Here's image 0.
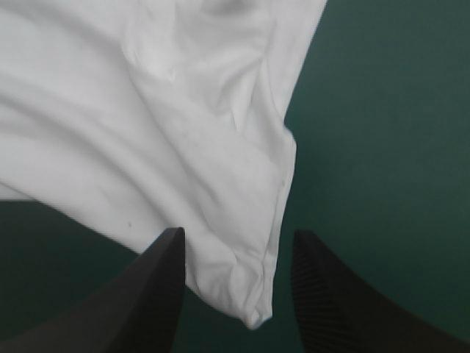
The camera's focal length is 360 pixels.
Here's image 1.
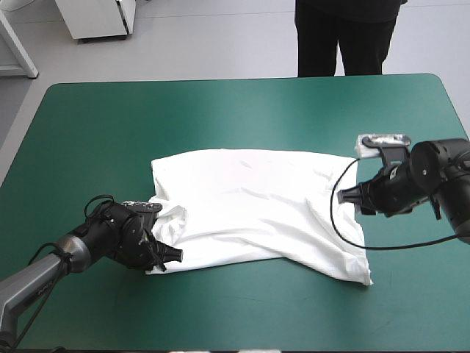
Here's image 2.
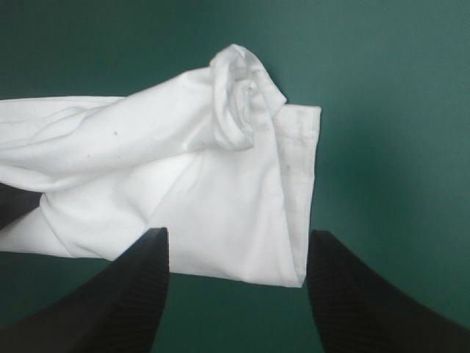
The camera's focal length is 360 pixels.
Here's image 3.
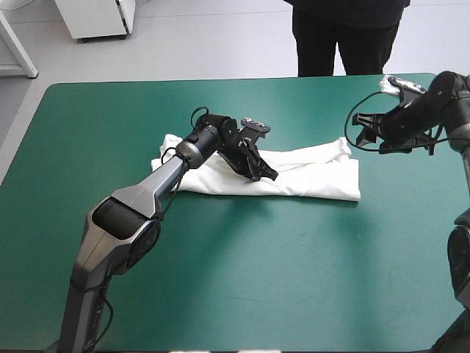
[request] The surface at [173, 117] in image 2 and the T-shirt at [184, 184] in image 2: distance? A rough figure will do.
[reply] 0.05m
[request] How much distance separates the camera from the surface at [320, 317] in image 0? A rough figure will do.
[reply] 0.09m
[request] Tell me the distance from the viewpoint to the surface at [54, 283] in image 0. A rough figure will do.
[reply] 0.28m
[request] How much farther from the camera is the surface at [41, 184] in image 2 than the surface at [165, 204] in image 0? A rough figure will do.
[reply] 0.05m
